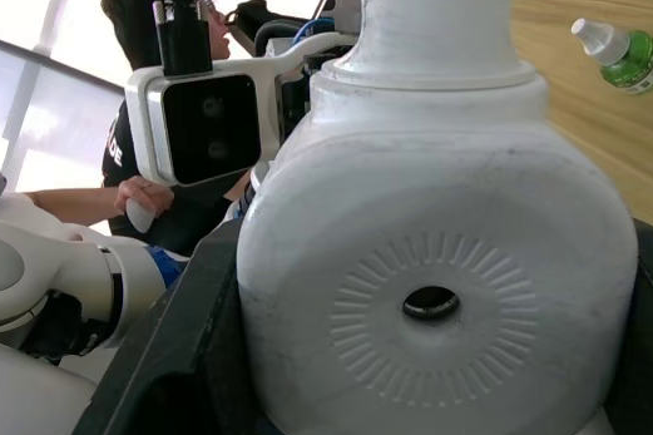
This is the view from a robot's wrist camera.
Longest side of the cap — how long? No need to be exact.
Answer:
about 5 centimeters
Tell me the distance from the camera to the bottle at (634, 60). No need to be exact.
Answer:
about 37 centimeters
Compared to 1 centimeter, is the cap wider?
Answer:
yes
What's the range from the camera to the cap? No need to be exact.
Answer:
about 37 centimeters
